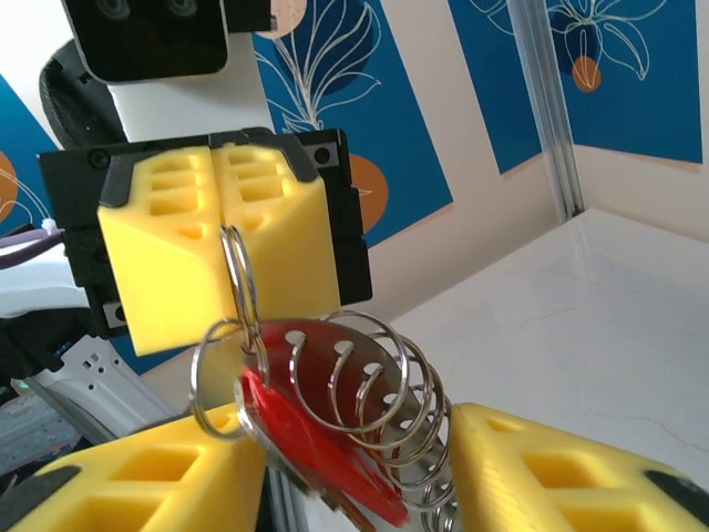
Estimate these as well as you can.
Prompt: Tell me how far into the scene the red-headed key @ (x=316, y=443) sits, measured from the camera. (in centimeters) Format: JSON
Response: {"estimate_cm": 7.8}

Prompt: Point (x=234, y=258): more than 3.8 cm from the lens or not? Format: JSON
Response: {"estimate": true}

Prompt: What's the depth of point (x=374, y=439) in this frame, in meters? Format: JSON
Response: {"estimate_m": 0.085}

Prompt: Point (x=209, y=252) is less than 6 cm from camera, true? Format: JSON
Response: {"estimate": false}

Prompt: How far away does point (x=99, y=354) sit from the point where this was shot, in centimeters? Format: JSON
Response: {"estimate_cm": 44.7}

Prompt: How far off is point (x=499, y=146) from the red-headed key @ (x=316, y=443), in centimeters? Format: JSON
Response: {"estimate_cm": 84.0}

